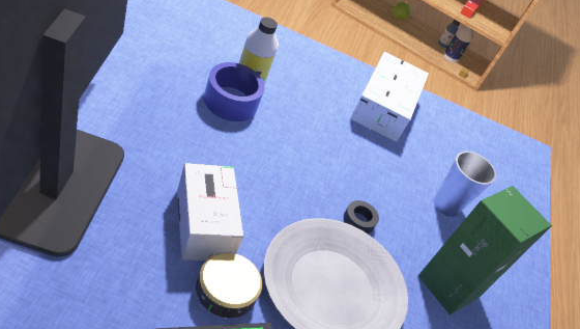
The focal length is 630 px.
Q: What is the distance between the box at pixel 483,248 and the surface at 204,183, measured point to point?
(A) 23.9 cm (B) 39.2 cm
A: (B) 39.2 cm
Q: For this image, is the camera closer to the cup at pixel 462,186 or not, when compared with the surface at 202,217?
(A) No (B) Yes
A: (A) No
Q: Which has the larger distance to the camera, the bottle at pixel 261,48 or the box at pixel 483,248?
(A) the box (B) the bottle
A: (B) the bottle
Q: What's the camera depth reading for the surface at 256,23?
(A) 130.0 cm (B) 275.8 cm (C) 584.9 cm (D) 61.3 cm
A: (A) 130.0 cm
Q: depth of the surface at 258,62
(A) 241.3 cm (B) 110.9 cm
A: (B) 110.9 cm
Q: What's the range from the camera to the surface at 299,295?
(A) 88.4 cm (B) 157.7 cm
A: (A) 88.4 cm
